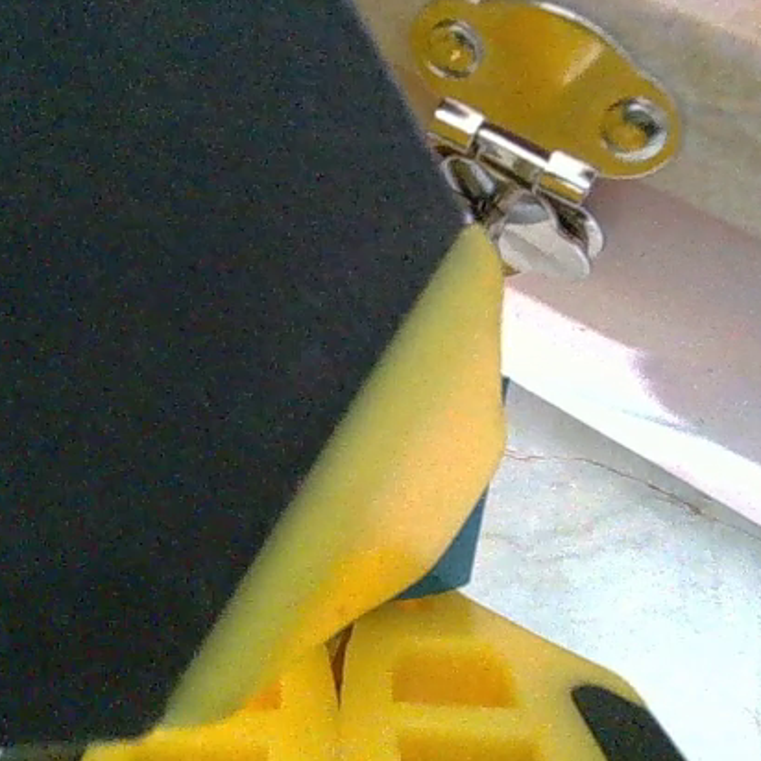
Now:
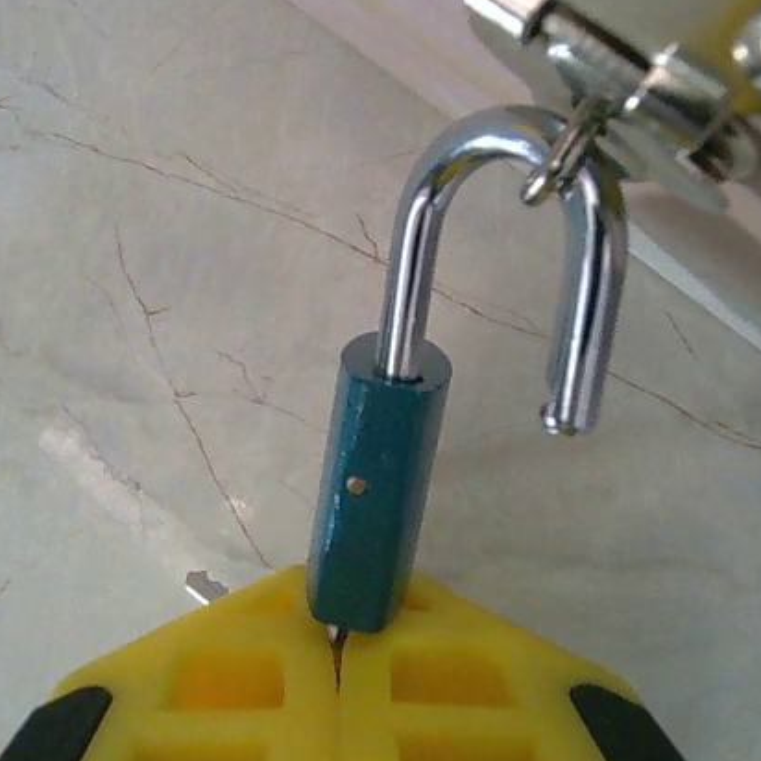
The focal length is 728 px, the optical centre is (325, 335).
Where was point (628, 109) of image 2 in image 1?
moved
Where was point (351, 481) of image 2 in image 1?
moved
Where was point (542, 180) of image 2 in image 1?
moved
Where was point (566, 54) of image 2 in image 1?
moved
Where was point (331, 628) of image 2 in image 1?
on the gripper
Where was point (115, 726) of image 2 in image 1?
on the gripper
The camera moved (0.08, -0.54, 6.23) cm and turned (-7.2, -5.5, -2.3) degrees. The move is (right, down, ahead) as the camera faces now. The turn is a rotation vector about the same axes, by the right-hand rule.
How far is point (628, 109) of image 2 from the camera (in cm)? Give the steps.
Match in image 1: it moved, so can't triangulate
Depth by eye ≈ 5.4 cm
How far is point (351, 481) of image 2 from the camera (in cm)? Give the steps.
Match in image 1: it moved, so can't triangulate
Depth by eye ≈ 6.6 cm
